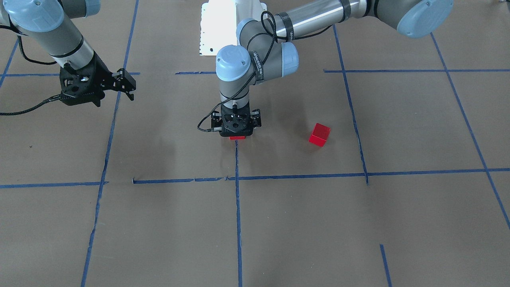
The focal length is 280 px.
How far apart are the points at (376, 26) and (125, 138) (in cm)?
105.0
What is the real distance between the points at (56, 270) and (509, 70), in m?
1.662
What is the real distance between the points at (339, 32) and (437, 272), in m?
0.887
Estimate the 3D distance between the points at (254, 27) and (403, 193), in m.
0.658
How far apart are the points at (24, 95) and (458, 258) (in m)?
1.433
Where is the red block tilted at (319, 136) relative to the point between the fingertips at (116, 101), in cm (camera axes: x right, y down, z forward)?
57.9, 9.4, 9.5
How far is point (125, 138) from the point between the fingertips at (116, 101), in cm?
16.1
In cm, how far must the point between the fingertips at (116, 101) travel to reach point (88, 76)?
17.0
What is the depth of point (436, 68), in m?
1.055
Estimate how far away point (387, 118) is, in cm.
94.7
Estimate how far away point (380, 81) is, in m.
1.011
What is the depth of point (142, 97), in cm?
93.4
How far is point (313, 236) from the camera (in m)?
0.778
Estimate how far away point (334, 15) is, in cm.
74.1
